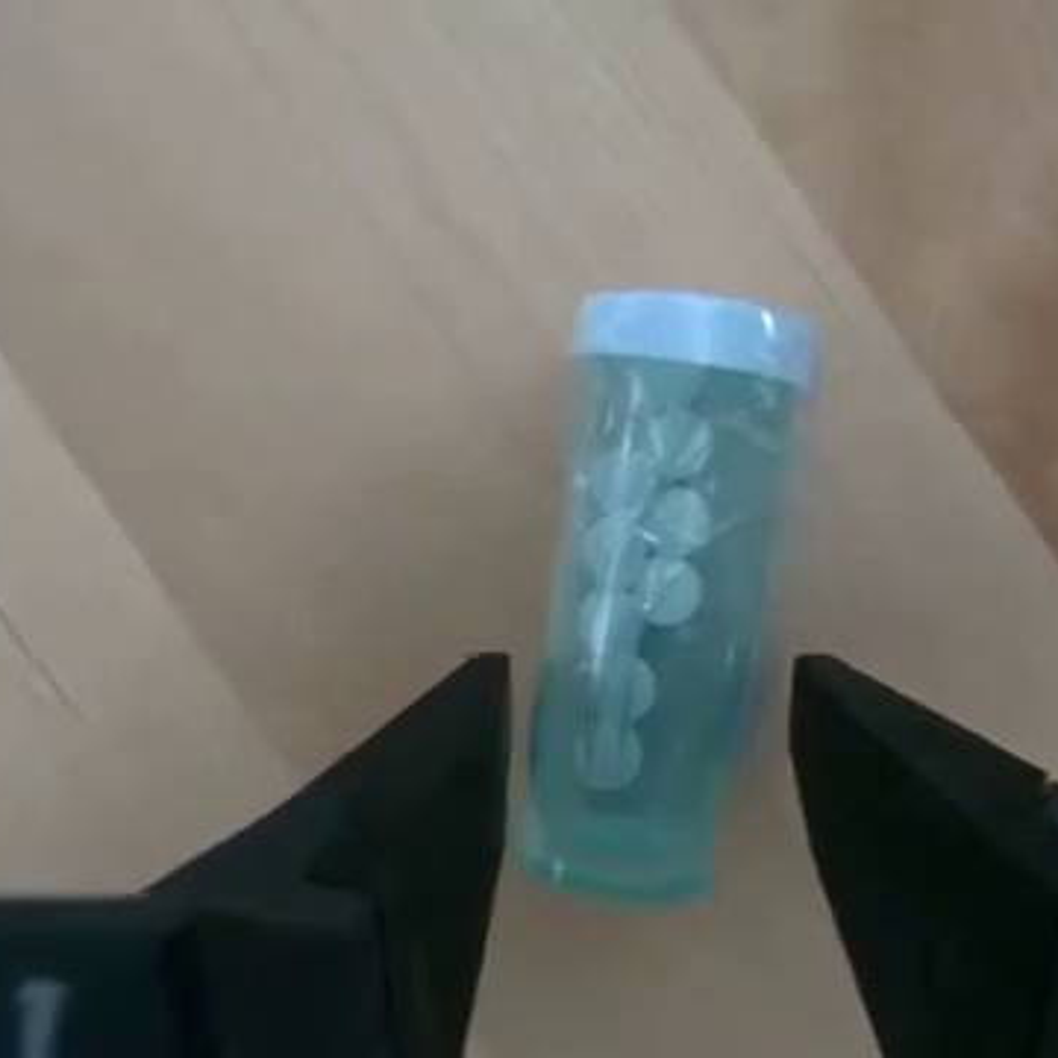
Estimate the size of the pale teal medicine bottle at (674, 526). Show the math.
Actual size: about 6.3 cm
Edge pixels: (633, 901), (701, 294)
Size in pixels = sqrt((701 - 633)^2 + (901 - 294)^2) = 611 px
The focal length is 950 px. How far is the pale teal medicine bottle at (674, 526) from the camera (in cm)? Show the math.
Distance from the camera = focal length * actual size / size in pixels = 950 * 6.3 / 611 = 9.8 cm
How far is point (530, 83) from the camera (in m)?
0.119
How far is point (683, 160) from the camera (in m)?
0.119
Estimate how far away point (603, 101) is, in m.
0.119
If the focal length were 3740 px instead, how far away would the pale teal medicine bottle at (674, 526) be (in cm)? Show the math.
Distance from the camera = focal length * actual size / size in pixels = 3740 * 6.3 / 611 = 38.6 cm
